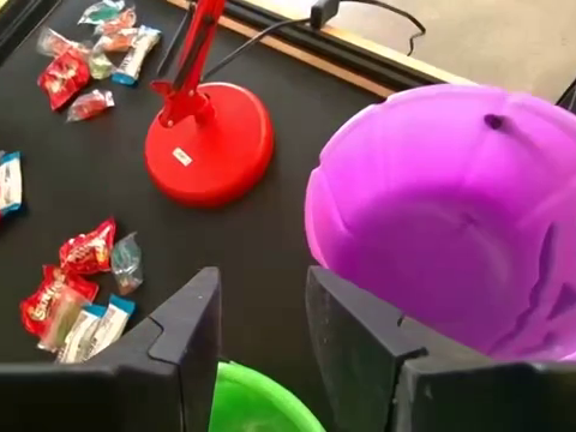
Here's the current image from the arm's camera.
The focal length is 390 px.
<question>Across the image, toward the green basket at pixel (241, 413), which way does the red candy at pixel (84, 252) need to go? Left or right?
[A] left
[B] right</question>
<answer>[B]</answer>
<question>Toward which side of the frame must the red candy be moved to get to the purple basket at pixel (457, 203)? Select left or right.
[A] right
[B] left</question>
<answer>[A]</answer>
<question>If the green basket at pixel (241, 413) is your reference, is the purple basket at pixel (457, 203) up or down in this image?
[A] up
[B] down</question>
<answer>[A]</answer>
